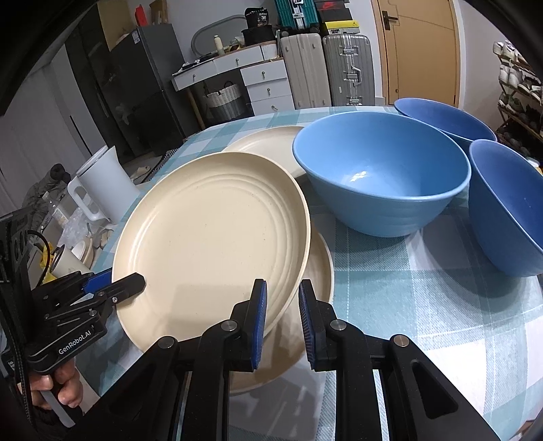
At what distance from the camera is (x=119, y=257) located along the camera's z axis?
0.17m

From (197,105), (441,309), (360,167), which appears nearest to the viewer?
(441,309)

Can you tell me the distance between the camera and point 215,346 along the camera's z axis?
6.3 cm

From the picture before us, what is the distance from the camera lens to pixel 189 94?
156.5 centimetres

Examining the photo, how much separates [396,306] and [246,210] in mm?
167

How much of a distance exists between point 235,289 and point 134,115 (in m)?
2.62

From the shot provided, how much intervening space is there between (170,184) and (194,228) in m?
0.07

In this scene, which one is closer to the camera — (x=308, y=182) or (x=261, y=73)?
(x=308, y=182)

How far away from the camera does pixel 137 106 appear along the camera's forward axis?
1543 mm

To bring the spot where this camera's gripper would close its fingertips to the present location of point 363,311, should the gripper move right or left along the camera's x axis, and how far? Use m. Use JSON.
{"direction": "right", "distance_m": 0.070}

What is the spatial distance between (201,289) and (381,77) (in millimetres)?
2465

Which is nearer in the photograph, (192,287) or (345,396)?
(345,396)

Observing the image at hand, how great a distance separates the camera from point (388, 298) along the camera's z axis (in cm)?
16.4

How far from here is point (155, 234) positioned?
20.4 centimetres

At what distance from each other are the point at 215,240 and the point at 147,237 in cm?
9.2

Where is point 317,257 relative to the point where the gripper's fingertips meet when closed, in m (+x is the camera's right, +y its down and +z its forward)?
(0.033, -0.014, 0.065)

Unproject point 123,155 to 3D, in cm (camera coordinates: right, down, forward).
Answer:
(-227.4, -113.4, 221.0)

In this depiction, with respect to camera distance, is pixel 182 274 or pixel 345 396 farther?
pixel 182 274

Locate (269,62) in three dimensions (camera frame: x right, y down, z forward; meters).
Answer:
(-0.095, -1.374, 1.239)

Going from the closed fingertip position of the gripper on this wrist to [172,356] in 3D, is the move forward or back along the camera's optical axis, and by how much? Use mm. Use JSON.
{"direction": "back", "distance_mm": 73}

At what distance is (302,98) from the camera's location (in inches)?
57.90

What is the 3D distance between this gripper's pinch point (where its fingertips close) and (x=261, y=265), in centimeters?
4.2

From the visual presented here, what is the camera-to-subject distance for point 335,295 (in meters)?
0.18

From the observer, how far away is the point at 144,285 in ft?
0.54

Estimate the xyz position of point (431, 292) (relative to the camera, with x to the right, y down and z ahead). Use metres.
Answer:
(0.142, 0.055, 0.154)

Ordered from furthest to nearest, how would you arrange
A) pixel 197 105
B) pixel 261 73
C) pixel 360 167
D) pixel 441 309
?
1. pixel 197 105
2. pixel 261 73
3. pixel 360 167
4. pixel 441 309

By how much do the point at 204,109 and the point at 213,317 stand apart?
2242mm
